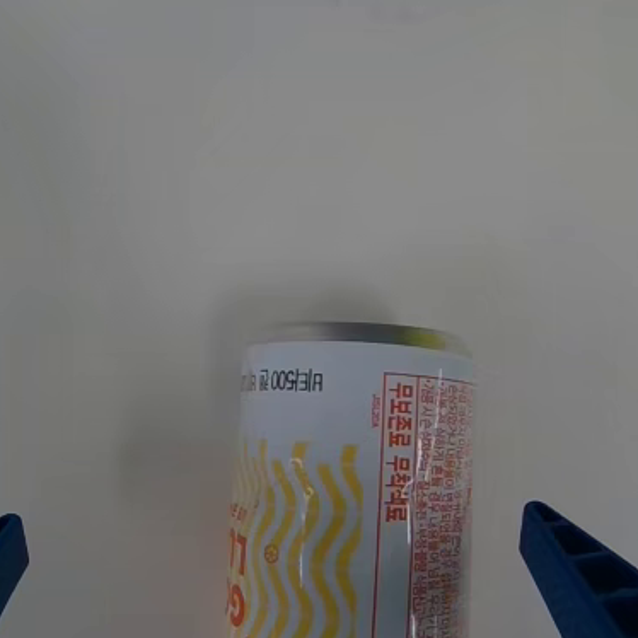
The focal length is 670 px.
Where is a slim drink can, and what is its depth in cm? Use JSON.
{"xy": [342, 592], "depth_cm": 12.3}
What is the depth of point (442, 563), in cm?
12.9
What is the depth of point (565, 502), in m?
0.18
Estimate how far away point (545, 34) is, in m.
0.20
